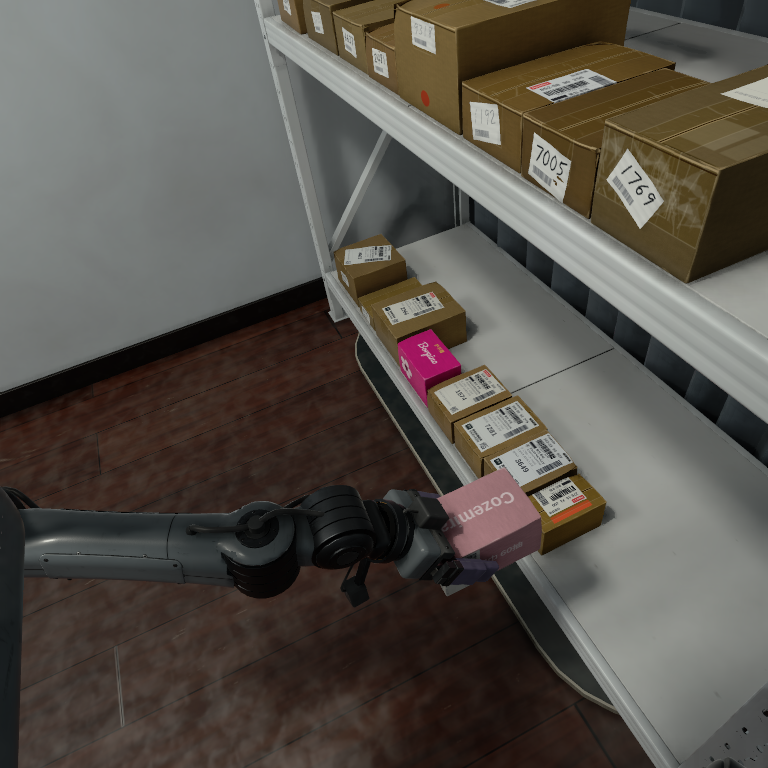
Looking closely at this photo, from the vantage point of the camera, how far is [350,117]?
1616 millimetres

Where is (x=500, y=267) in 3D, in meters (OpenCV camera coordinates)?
(0.333, -0.333, 1.631)

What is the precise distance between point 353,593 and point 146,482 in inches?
39.97

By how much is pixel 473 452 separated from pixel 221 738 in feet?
2.287

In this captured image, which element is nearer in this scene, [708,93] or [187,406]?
[708,93]

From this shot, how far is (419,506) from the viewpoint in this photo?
25.45 inches

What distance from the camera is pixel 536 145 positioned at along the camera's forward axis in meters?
0.549

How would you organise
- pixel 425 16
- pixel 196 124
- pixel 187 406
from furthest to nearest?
1. pixel 187 406
2. pixel 196 124
3. pixel 425 16

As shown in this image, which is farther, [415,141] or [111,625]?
[111,625]

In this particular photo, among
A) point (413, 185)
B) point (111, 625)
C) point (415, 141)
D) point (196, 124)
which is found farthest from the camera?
point (413, 185)

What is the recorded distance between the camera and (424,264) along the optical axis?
5.549ft

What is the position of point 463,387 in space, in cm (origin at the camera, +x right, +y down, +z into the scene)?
(17.0, 0.7, 121.8)

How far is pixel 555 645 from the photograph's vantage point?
105.8cm

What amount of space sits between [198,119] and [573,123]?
1.223 metres

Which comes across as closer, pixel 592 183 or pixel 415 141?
pixel 592 183

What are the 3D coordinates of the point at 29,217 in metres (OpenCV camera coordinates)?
(-0.895, -0.420, 1.441)

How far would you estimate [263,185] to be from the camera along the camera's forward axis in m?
1.634

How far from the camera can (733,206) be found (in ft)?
1.328

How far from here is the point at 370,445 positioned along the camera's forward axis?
147.2 centimetres

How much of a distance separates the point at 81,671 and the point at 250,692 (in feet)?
1.201

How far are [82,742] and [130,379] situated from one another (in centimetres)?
101.7

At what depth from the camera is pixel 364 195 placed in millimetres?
1784

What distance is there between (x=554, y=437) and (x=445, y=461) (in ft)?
0.967
